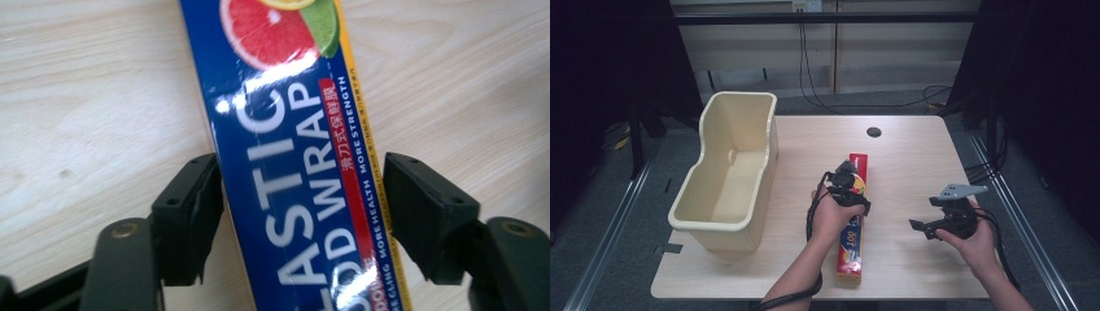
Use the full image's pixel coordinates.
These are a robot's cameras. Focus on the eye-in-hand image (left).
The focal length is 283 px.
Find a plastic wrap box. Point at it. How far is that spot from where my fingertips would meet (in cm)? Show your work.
Where the fingertips would meet: at (299, 174), depth ≈ 11.4 cm
Plastic wrap box: at (305, 188), depth ≈ 8.4 cm
Ahead = object depth - fingertip depth = 8.4 - 11.4 = -3.0 cm
Right of the fingertips ≈ -0.1 cm
Down from the fingertips ≈ 0.2 cm
Distance = sqrt(ahead^2 + right^2 + down^2) = sqrt((-3.0)^2 + (-0.1)^2 + 0.2^2) = 3.0 cm
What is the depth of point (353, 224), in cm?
8.6
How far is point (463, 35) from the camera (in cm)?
18.1
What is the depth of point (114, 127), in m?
0.117
